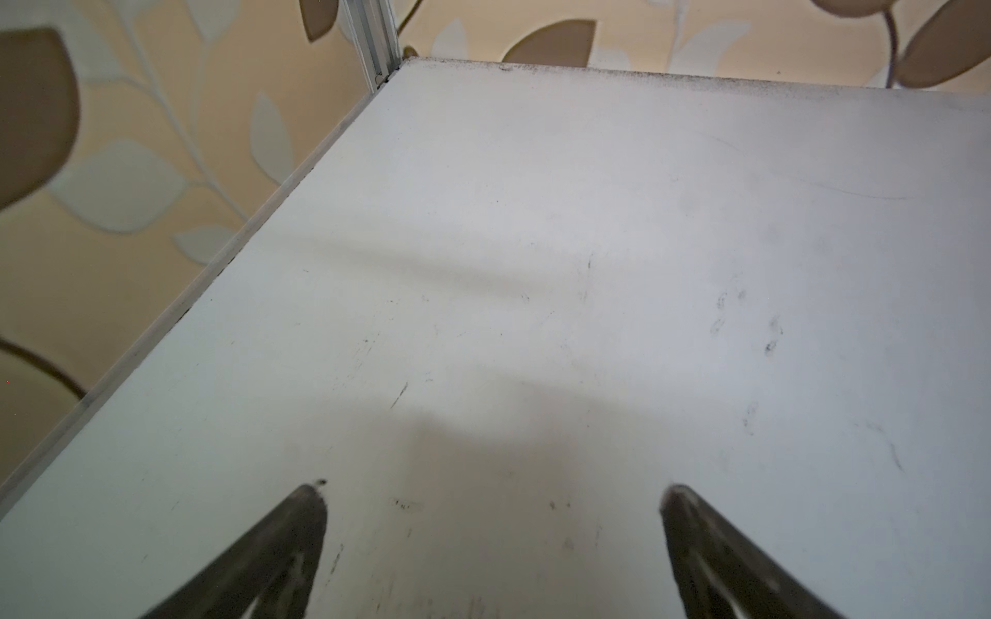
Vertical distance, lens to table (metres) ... 0.156
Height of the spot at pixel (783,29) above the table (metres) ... 0.031
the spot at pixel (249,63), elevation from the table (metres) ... 0.046
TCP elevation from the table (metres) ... 0.050
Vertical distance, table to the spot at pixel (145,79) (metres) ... 0.068
